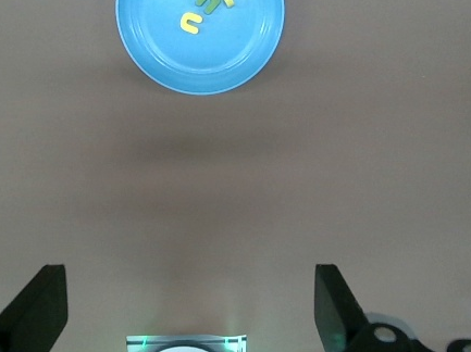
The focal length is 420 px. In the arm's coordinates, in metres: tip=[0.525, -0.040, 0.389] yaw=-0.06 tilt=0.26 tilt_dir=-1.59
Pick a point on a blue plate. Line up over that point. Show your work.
Blue plate: pixel (207, 49)
Going straight down, the gripper lands at: (205, 58)
Offset right in the image: about 0.003 m
Offset up in the image: about 0.011 m
Image right, in the arm's axes = (cos(yaw), sin(yaw)) = (cos(-0.06), sin(-0.06)) = (0.998, -0.060)
Image up, in the arm's axes = (-sin(yaw), cos(yaw)) = (0.060, 0.998)
Move = offset right * image right + offset up * image up = 0.003 * (0.998, -0.060) + 0.011 * (0.060, 0.998) = (0.004, 0.011) m
Goal = tip + move = (0.525, -0.040) + (0.004, 0.011) = (0.529, -0.029) m
Distance to move = sqrt(0.004^2 + 0.011^2) = 0.012 m
Lined up to begin with (within 0.02 m)? 0.012 < 0.02, so yes
